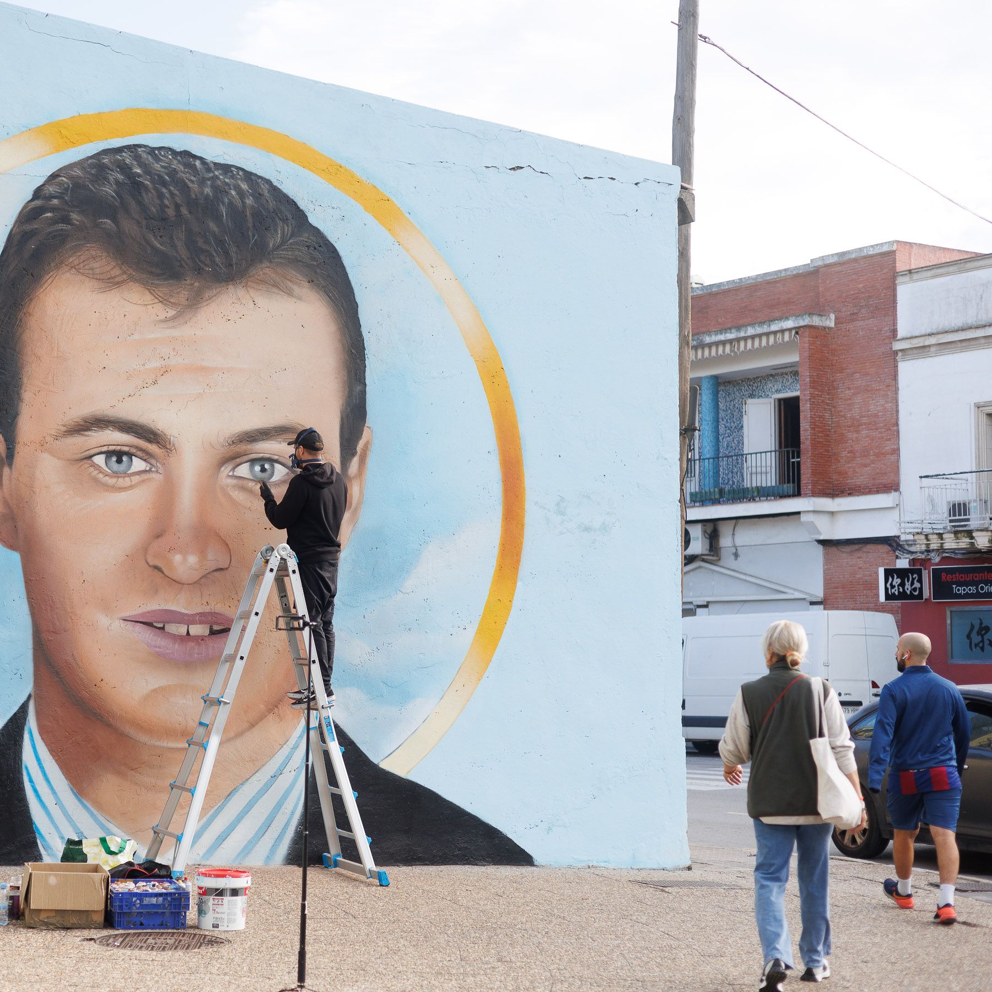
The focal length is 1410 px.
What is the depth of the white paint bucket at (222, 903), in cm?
706.6
